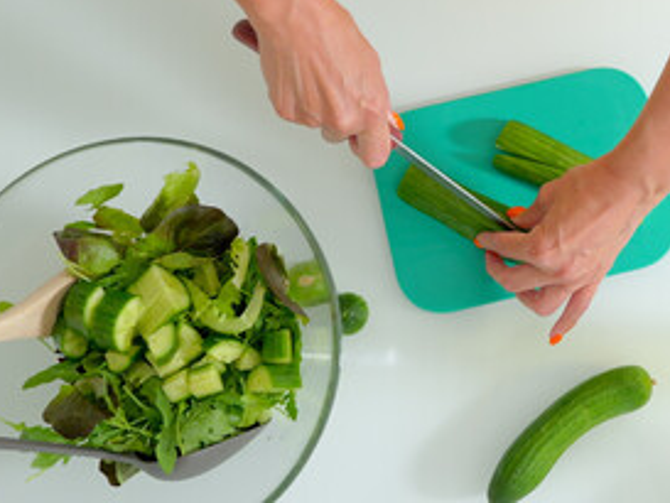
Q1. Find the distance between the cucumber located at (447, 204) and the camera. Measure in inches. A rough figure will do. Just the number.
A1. 41

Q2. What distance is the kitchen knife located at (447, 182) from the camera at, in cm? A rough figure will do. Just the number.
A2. 100

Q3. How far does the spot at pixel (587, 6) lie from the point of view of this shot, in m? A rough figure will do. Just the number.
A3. 1.09

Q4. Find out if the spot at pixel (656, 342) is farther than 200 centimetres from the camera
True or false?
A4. False

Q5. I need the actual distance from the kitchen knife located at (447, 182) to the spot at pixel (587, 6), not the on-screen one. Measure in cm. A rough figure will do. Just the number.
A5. 20

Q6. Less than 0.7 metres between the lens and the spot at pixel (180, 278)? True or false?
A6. False

